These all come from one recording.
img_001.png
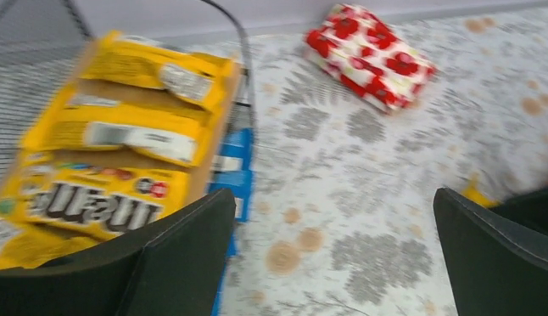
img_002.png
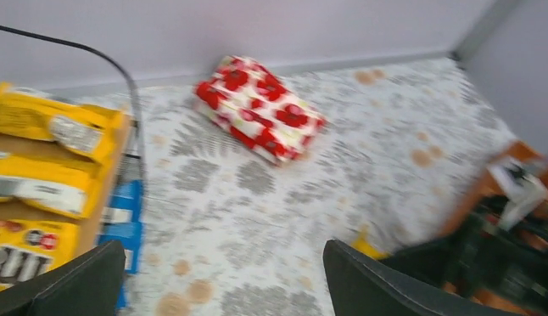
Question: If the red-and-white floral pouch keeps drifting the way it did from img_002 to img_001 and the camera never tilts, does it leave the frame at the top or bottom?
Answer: top

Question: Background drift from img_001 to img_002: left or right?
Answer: left

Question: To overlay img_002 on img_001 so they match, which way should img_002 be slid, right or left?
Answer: right

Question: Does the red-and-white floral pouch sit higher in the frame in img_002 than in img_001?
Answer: no

